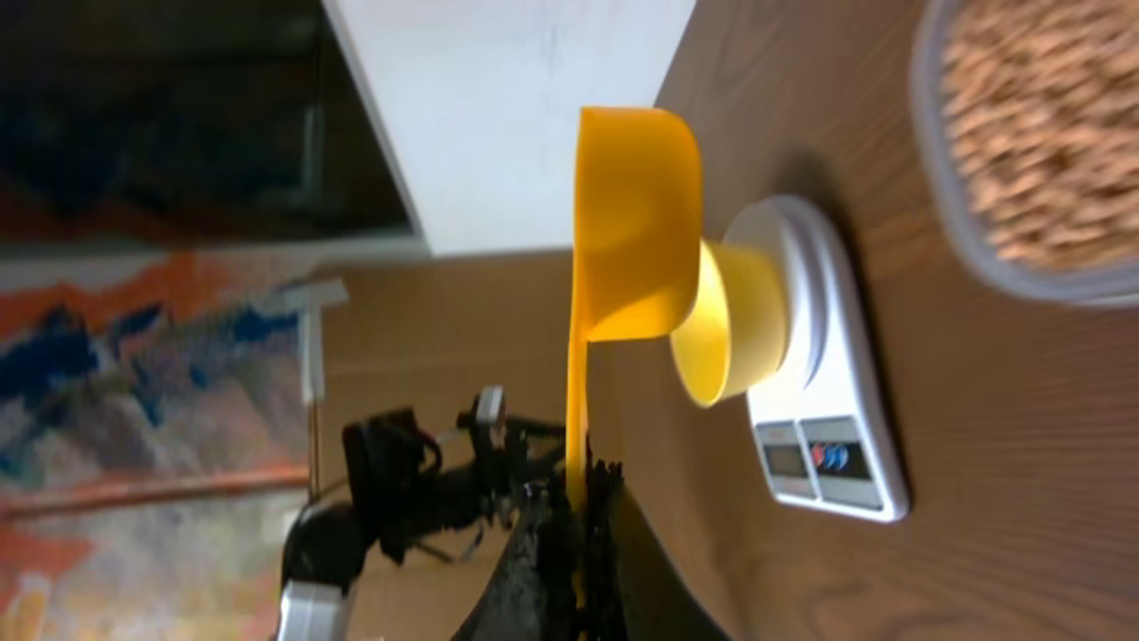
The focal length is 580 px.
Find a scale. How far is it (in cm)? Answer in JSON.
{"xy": [821, 430], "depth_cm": 37.8}
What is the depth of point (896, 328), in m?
0.329
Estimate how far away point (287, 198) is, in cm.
111.9
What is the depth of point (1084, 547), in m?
0.230
